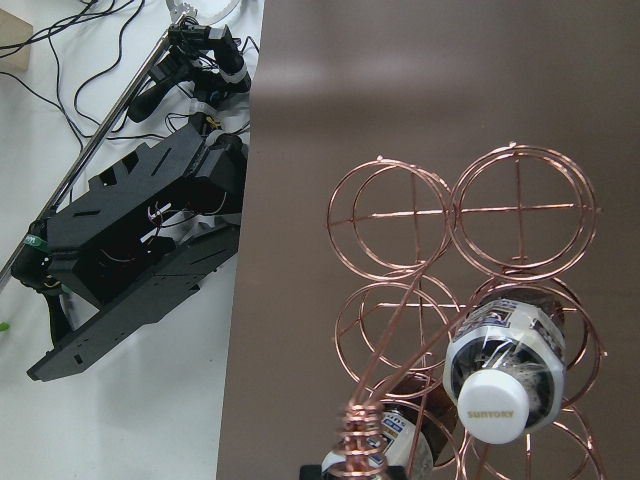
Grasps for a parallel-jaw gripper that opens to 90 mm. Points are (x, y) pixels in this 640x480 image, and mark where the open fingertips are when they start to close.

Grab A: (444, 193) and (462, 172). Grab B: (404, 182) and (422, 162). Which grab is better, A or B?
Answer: B

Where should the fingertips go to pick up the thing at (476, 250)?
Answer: [[418, 194], [431, 164]]

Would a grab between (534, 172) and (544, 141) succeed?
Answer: Yes

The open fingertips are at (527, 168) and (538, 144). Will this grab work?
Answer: Yes

